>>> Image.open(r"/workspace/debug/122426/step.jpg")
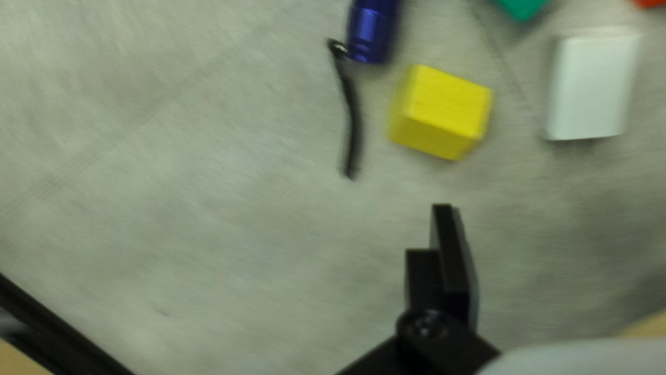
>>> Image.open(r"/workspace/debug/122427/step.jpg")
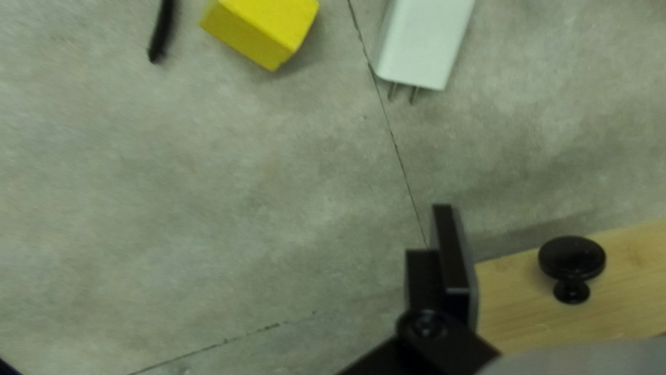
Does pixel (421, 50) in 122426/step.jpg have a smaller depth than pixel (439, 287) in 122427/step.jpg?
No.
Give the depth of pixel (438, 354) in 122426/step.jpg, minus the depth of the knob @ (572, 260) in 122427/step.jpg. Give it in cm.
-15.0 cm.
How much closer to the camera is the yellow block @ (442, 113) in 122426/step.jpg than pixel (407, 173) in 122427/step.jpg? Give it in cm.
8.5 cm.
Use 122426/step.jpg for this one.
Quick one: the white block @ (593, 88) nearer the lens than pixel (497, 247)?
Yes.
